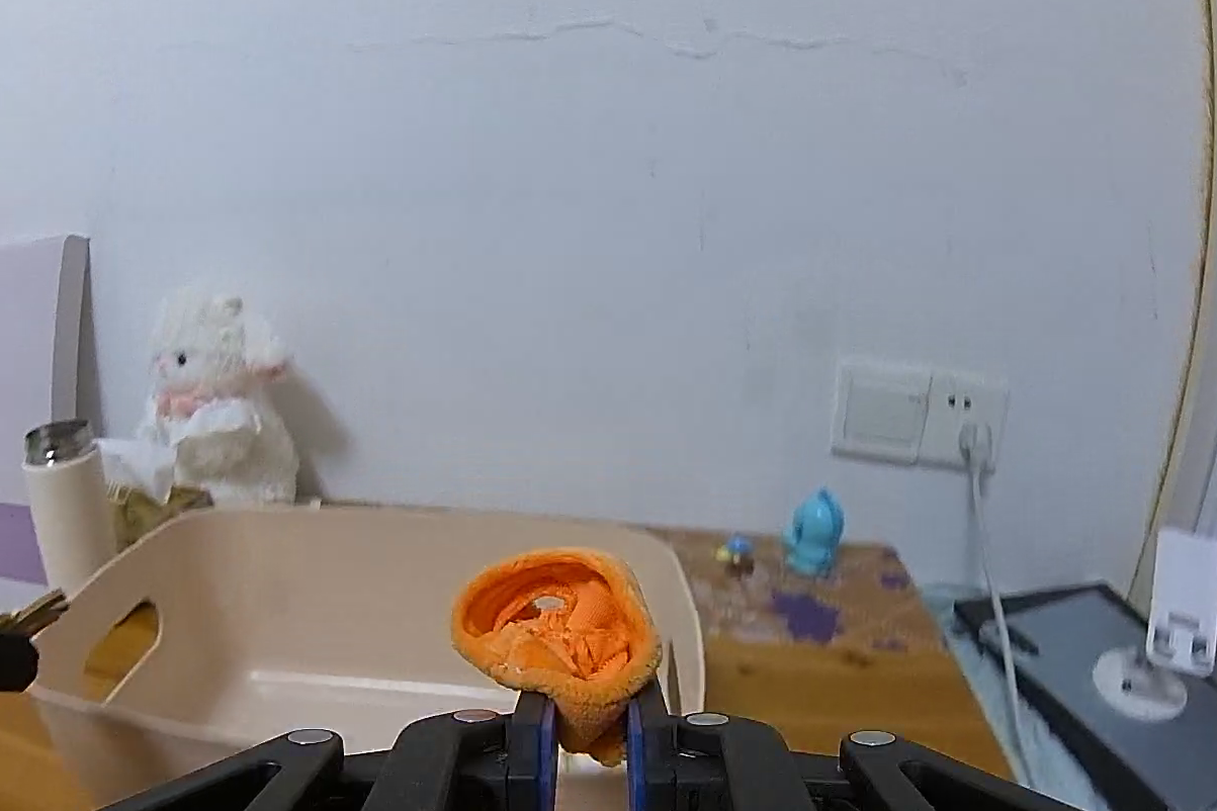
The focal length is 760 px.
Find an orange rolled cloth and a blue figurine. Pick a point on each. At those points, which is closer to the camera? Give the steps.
Orange rolled cloth: at (560, 641), depth ≈ 13.8 cm
Blue figurine: at (815, 531), depth ≈ 62.0 cm
Comparison: 13.8 < 62.0
Closer: orange rolled cloth
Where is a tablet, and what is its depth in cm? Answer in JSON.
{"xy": [1137, 772], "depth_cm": 43.3}
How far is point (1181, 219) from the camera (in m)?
0.547
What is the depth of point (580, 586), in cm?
15.0
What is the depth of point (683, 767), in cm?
9.6
